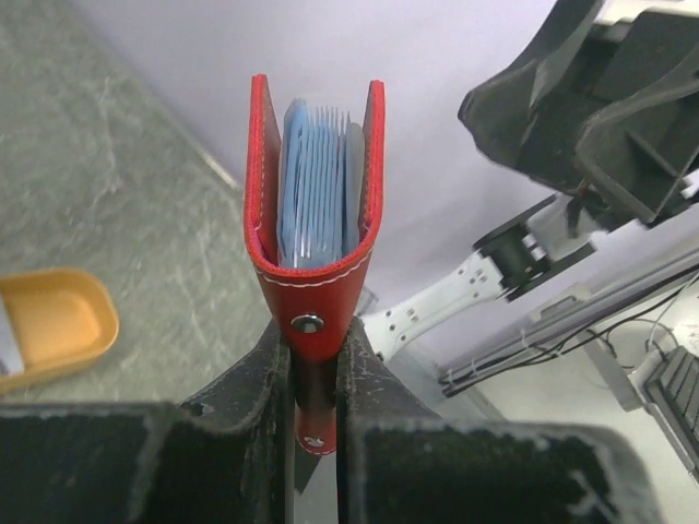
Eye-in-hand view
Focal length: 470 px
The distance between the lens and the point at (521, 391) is 107 centimetres.
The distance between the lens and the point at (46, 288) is 49 centimetres.
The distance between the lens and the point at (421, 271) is 84 centimetres.
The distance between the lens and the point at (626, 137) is 19 centimetres.
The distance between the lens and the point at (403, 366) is 85 centimetres.
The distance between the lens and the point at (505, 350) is 83 centimetres.
